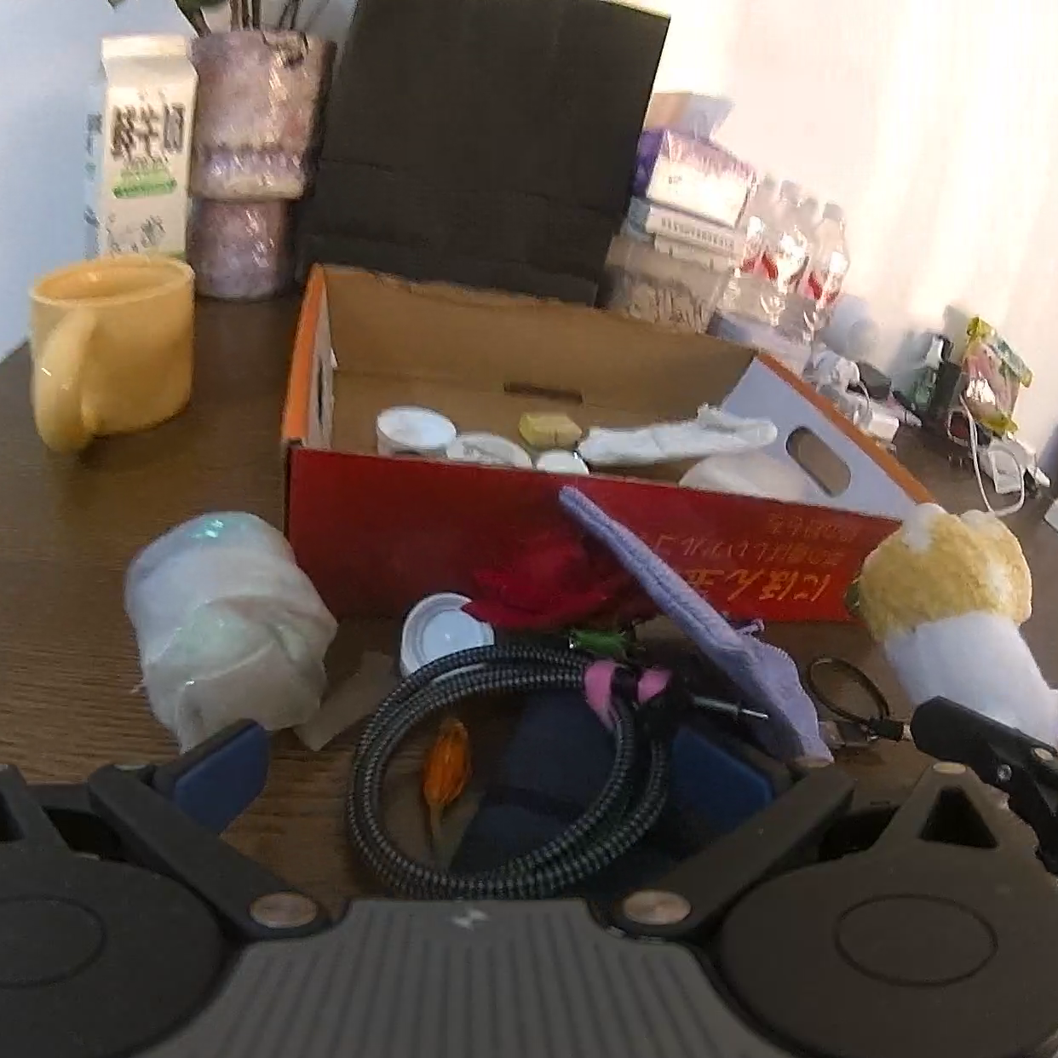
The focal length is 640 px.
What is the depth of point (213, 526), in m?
0.169
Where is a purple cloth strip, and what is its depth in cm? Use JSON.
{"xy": [767, 682], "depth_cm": 13.4}
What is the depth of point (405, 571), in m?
0.222
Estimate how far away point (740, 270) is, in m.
0.588
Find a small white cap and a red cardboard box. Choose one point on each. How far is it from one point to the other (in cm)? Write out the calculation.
Small white cap: pixel (436, 629), depth ≈ 21.2 cm
Red cardboard box: pixel (384, 532), depth ≈ 20.9 cm
Offset across the image ≈ 3.6 cm
Depth offset = 21.2 − 20.9 = 0.3 cm
Total distance = √(offset across the image² + depth offset²) = √(3.6² + 0.3²) = 3.6 cm
